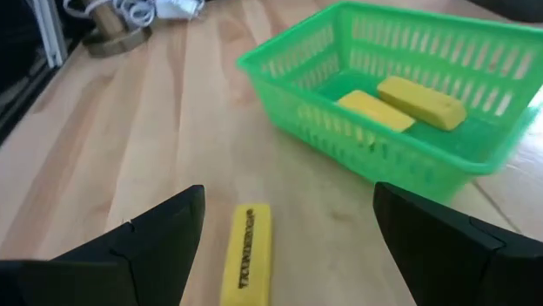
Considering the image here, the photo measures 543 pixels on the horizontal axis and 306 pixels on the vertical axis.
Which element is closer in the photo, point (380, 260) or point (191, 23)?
point (380, 260)

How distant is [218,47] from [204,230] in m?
0.25

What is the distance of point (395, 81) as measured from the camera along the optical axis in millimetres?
207

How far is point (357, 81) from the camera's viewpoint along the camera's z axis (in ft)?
0.76

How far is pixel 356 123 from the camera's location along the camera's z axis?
0.429 ft

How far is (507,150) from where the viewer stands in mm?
103

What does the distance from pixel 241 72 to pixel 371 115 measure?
15.1cm

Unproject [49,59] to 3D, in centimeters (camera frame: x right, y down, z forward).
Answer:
(-32.9, -13.8, 40.7)

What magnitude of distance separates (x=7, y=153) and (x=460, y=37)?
392 millimetres

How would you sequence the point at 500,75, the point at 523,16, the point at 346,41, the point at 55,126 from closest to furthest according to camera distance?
the point at 500,75, the point at 346,41, the point at 523,16, the point at 55,126

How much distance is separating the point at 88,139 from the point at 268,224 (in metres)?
0.21

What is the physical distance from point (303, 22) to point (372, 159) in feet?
0.39

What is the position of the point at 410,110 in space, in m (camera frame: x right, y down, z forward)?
(0.095, -0.029, 0.193)

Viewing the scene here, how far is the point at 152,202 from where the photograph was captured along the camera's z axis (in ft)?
0.63

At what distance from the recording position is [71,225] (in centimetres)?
19.2

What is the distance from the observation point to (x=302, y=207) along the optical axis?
16.8 centimetres

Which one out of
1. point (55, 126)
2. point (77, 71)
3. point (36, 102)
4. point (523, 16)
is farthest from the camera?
point (77, 71)

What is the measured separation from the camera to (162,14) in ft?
1.35

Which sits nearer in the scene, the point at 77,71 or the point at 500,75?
the point at 500,75

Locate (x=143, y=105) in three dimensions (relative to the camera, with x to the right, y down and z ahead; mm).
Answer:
(-129, -47, 281)

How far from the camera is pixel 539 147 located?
164mm
